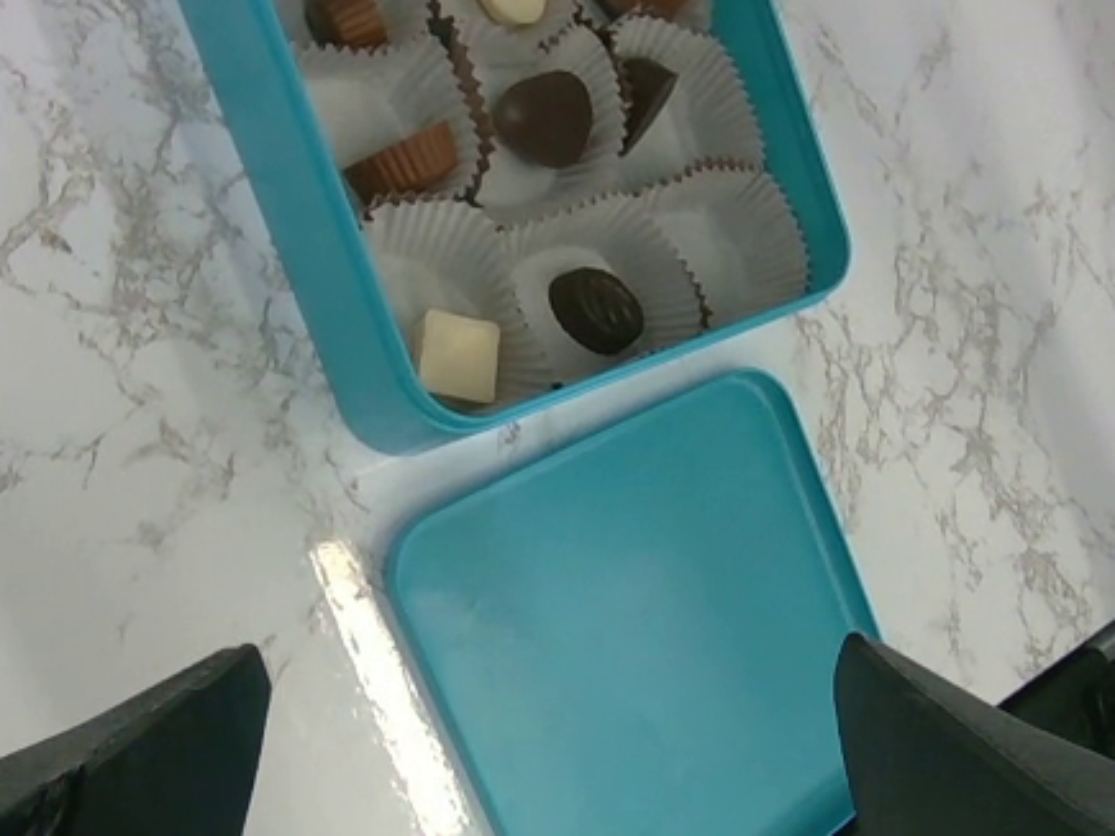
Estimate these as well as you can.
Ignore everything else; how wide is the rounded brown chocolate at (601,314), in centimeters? ~3.5 centimeters
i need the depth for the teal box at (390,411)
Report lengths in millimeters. ~296 millimeters
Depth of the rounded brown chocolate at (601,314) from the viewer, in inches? ~14.3 inches
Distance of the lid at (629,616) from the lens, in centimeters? ~37.7 centimeters
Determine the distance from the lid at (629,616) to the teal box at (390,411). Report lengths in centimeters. ~12.9 centimeters
